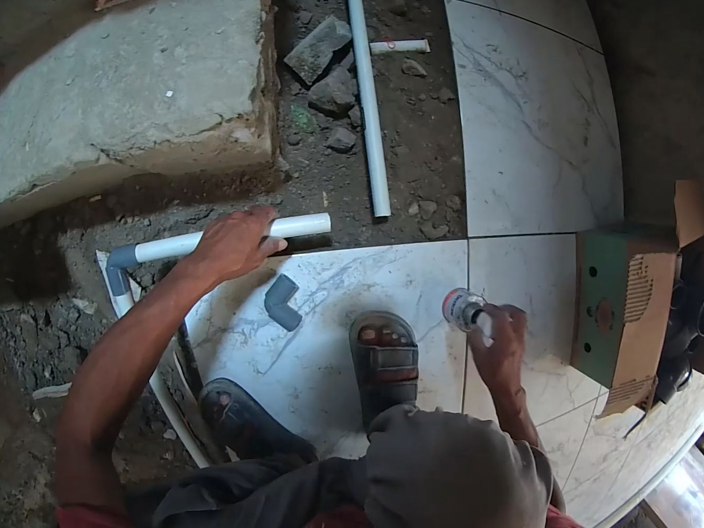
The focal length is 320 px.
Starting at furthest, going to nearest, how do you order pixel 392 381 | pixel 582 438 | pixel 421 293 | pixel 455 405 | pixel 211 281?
pixel 582 438, pixel 455 405, pixel 421 293, pixel 392 381, pixel 211 281

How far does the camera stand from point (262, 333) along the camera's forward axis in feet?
1.683

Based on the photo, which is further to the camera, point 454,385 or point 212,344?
point 454,385

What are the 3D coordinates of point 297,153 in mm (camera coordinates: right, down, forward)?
(-97, -194, 535)

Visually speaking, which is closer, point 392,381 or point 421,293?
point 392,381

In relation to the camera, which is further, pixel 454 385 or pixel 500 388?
pixel 454 385

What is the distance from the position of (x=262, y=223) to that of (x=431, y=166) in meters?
0.319

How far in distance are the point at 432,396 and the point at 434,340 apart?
0.410ft

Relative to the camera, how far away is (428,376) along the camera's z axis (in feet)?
1.880

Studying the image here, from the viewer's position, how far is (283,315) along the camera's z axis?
480 mm

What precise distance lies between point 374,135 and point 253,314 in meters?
0.350

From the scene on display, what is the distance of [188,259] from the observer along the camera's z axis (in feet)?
1.057

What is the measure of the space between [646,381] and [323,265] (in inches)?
25.25

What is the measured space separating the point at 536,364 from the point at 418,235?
0.421 m

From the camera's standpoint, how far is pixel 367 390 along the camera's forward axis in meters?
0.504

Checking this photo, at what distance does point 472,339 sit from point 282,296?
29.3cm

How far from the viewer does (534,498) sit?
0.448ft

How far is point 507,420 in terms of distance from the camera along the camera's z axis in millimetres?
367

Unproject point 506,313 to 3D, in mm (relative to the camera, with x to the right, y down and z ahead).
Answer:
(216, 69, 408)

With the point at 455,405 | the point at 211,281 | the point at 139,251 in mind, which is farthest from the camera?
the point at 455,405

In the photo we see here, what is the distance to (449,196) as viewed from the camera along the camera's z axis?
547 millimetres

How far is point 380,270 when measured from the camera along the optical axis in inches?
20.67

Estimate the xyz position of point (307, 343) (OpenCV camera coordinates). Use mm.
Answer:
(-76, 134, 525)
